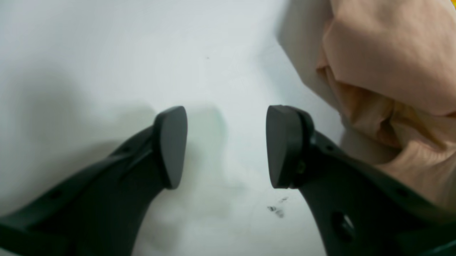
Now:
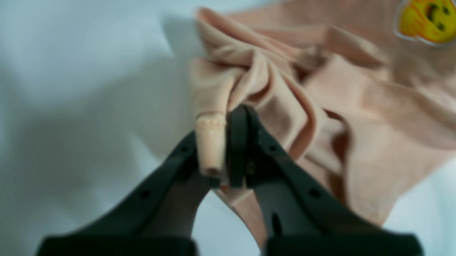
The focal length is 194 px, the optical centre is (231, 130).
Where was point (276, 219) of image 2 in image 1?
on the gripper
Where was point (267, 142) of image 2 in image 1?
on the gripper
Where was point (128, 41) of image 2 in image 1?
out of view
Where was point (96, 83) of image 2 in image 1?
out of view
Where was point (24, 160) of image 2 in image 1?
out of view
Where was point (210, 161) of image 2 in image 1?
moved
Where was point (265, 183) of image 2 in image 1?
on the gripper
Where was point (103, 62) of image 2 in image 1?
out of view
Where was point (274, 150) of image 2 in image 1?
on the gripper
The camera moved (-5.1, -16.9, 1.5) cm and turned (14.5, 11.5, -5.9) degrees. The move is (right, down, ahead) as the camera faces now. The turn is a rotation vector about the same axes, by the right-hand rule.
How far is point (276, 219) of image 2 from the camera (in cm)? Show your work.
In image 1: it moves with the camera, so can't triangulate
Estimated depth ≈ 7.9 cm
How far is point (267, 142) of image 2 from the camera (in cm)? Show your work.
In image 1: it moves with the camera, so can't triangulate
Estimated depth ≈ 9.2 cm
